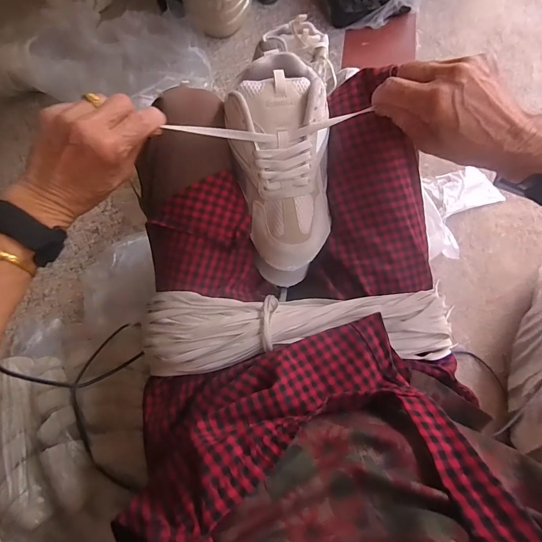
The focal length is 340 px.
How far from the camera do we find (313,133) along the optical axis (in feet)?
1.136

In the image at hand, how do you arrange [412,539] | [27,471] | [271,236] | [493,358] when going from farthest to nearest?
[493,358] > [27,471] > [271,236] > [412,539]

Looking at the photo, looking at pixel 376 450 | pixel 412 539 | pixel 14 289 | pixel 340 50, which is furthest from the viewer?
pixel 340 50

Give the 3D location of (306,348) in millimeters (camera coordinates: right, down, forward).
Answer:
(33, 72, 319)

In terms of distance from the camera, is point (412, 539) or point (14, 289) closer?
point (412, 539)

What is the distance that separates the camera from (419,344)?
36.0 cm

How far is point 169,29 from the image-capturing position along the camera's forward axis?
1.006 meters

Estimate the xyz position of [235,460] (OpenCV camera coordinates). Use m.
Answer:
(-0.025, 0.133, 0.239)

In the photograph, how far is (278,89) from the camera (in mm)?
333

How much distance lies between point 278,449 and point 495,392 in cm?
72.7

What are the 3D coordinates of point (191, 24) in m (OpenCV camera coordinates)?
(-0.236, -0.728, 1.007)

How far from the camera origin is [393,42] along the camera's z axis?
40.66 inches

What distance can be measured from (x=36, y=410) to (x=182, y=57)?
3.061 ft

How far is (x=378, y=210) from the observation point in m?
0.360

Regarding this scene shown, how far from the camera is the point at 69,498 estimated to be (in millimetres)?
503

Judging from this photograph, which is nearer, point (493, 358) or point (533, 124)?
point (533, 124)

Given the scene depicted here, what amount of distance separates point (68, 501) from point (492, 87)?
0.717 m

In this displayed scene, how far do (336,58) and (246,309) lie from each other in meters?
0.972

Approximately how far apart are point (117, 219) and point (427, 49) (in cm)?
103.6

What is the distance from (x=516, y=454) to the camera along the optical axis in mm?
267

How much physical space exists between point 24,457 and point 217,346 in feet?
1.427

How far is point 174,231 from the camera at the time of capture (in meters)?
0.362

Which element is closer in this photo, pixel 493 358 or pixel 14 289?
pixel 14 289
